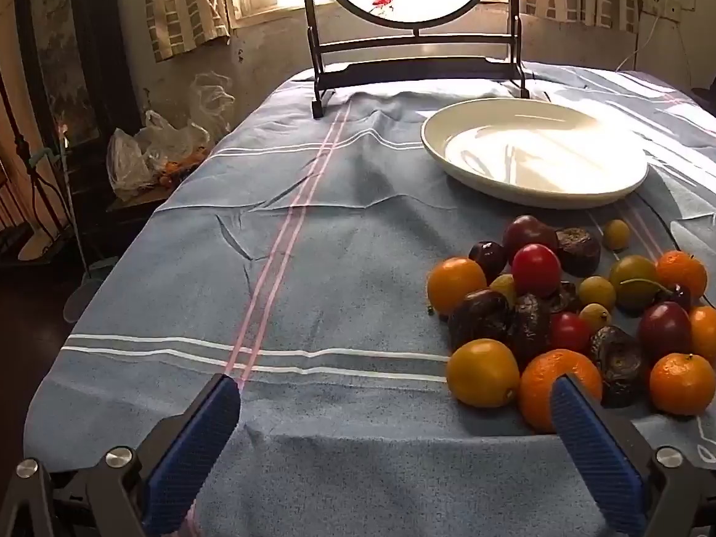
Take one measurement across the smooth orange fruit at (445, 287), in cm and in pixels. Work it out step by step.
Real span: about 3.9 cm
Edges: (428, 300), (478, 264)
Span in the image = sqrt((478 - 428)^2 + (300 - 264)^2) = 62 px
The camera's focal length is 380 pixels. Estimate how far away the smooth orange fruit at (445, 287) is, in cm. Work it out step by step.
Depth = focal length * real span / span in the image = 380 * 3.9 / 62 = 23.9 cm
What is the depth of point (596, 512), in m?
0.125
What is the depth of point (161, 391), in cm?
20.6
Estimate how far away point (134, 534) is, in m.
0.042
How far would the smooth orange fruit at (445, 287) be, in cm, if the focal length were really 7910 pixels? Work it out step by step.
Depth = focal length * real span / span in the image = 7910 * 3.9 / 62 = 497.6 cm
